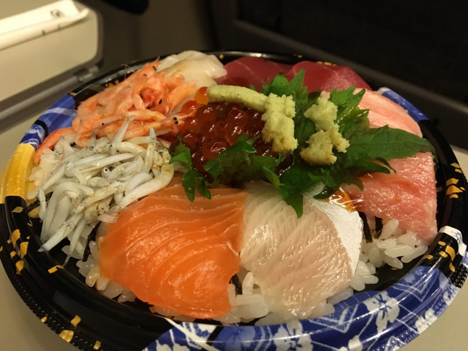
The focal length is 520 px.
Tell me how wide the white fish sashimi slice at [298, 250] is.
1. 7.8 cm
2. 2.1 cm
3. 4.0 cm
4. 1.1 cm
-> 3. 4.0 cm
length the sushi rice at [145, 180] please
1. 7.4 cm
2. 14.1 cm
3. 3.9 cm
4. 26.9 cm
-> 2. 14.1 cm
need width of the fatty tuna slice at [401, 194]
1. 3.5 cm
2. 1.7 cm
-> 1. 3.5 cm
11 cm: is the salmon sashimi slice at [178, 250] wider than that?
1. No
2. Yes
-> 1. No
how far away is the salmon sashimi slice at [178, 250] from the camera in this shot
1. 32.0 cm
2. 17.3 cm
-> 2. 17.3 cm
